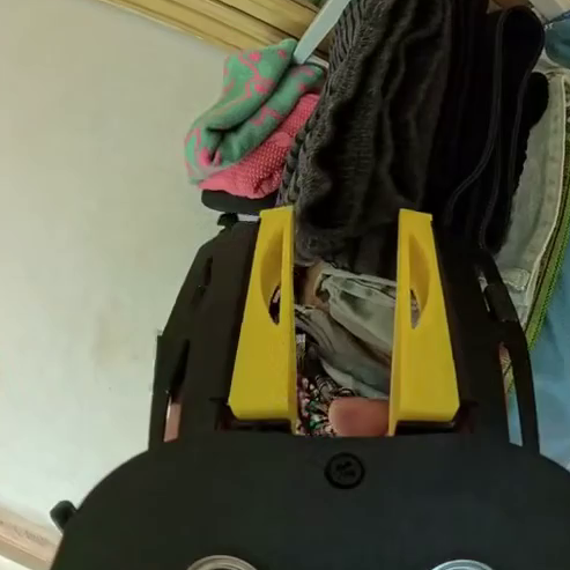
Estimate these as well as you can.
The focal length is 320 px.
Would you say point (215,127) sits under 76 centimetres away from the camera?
yes
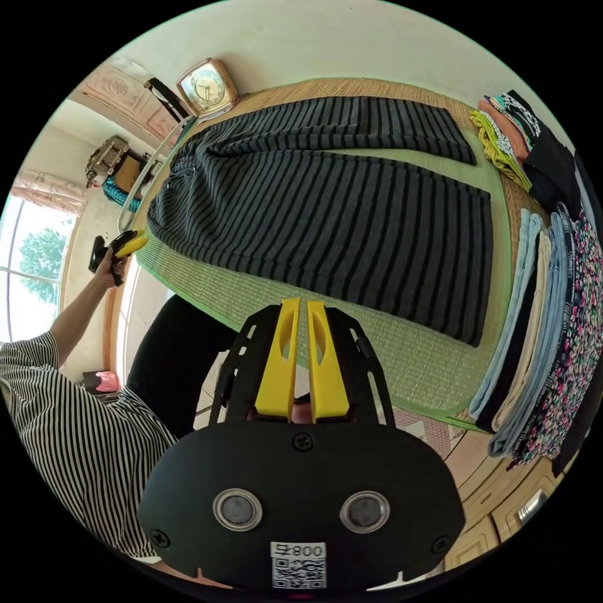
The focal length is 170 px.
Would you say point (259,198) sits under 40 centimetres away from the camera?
yes
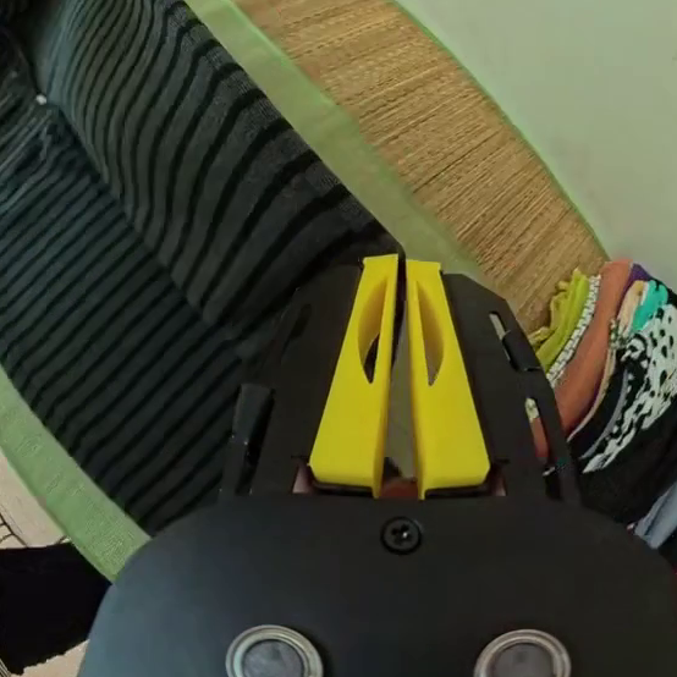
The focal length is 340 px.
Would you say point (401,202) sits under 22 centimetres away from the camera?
no
